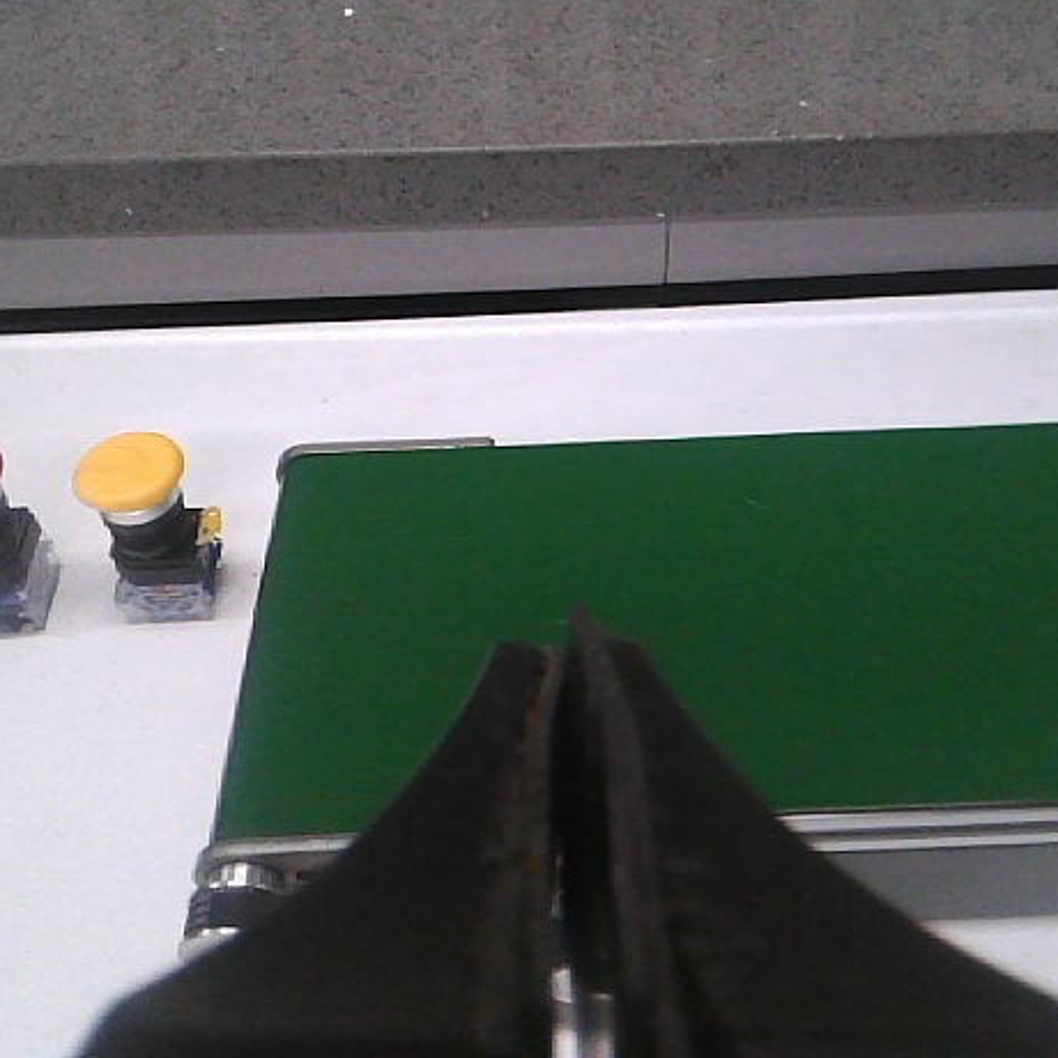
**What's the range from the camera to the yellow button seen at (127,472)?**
40.2cm.

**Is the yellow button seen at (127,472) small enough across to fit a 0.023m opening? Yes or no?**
No.

